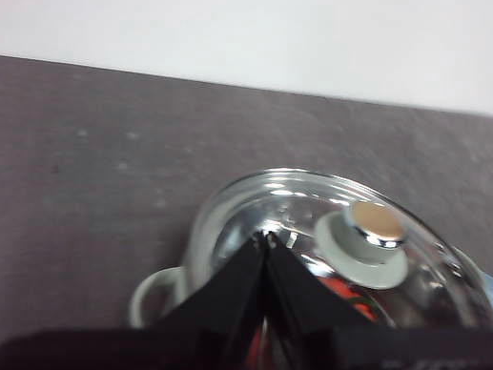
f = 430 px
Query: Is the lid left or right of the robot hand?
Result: right
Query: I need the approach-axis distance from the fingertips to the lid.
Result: 12.8 cm
